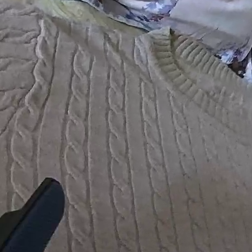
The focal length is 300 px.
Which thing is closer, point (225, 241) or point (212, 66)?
point (225, 241)

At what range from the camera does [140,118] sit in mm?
210

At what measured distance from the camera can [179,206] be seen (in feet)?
0.619

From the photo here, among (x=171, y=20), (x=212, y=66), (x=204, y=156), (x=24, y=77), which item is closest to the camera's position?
(x=24, y=77)

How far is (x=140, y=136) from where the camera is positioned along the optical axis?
0.203 meters

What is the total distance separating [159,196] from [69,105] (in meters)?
0.080

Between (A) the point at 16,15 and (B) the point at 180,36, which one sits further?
(B) the point at 180,36

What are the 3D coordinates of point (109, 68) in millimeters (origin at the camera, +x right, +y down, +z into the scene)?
(-13, -42, 216)

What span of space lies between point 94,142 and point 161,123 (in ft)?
0.203

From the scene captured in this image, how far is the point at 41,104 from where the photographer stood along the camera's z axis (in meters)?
0.172

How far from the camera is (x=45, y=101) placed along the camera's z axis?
0.175 m

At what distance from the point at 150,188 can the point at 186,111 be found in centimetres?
8.7

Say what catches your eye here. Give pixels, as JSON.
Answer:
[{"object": "beige cable-knit sweater", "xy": [112, 169]}]

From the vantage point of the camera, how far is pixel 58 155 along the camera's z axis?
163 millimetres

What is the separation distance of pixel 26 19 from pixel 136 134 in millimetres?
110

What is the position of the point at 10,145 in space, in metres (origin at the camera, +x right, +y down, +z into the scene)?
(-0.063, 0.011, 0.151)

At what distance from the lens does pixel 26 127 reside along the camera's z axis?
0.160m

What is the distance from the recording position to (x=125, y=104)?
0.690ft
